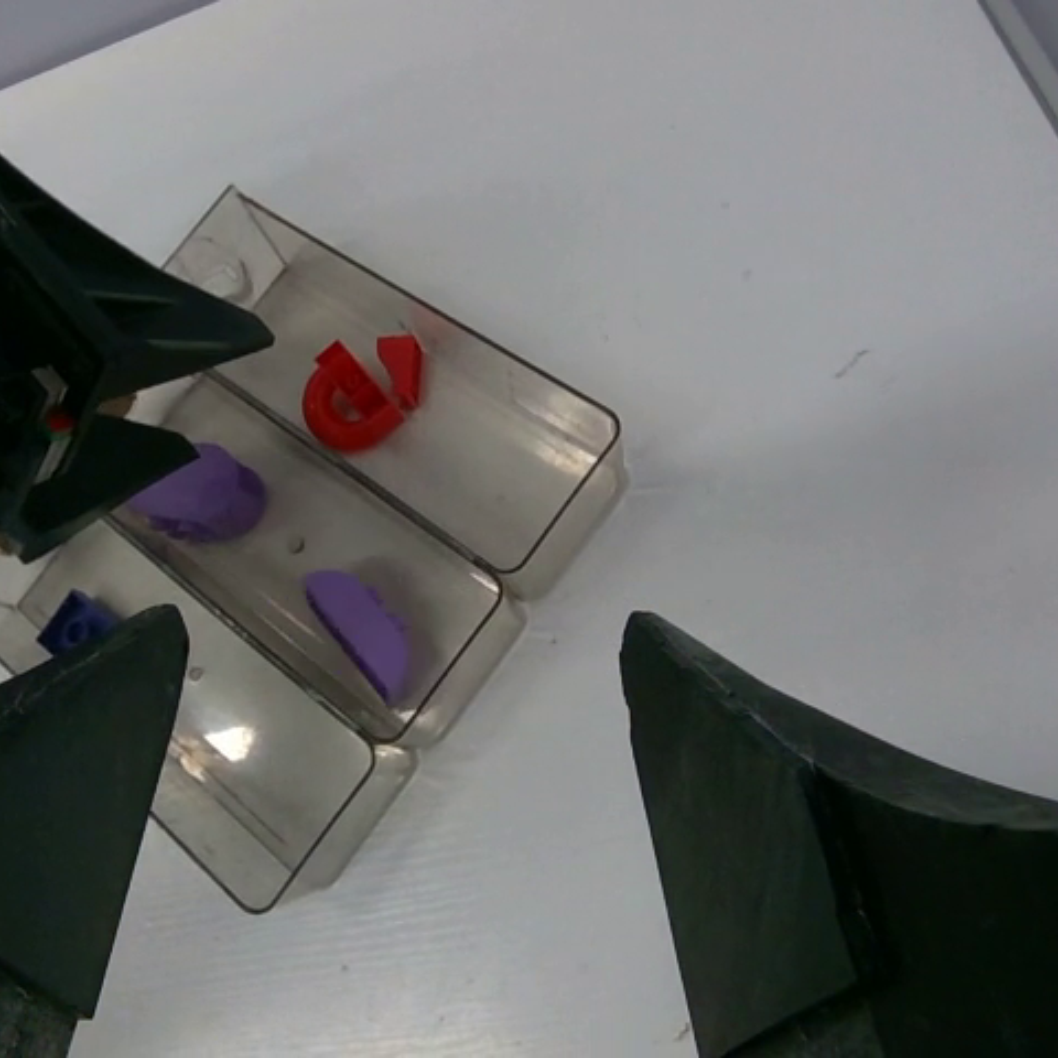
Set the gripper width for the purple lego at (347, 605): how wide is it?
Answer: 2.3 cm
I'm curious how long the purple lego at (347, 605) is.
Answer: 6.2 cm
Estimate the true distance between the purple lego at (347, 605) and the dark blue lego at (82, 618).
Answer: 14.4 cm
